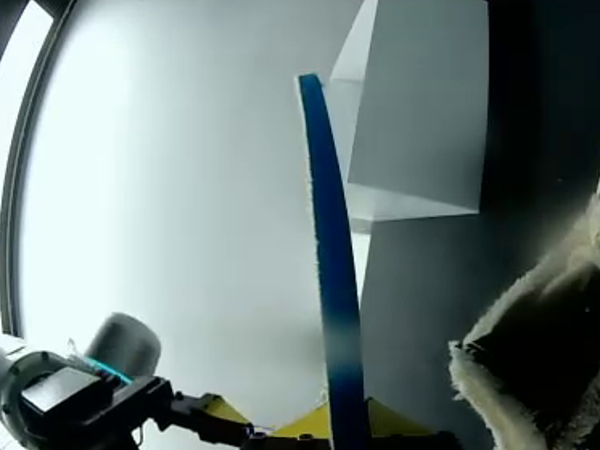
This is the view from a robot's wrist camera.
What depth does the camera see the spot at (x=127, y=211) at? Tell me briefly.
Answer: It's about 152 cm away.
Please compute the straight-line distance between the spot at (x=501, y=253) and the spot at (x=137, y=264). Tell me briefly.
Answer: roughly 160 cm
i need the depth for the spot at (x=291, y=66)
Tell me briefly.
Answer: Looks like 158 cm.
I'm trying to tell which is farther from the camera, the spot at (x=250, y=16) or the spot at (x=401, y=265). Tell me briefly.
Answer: The spot at (x=250, y=16) is farther.
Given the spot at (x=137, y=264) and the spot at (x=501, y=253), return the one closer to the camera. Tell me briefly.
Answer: The spot at (x=501, y=253) is nearer the lens.
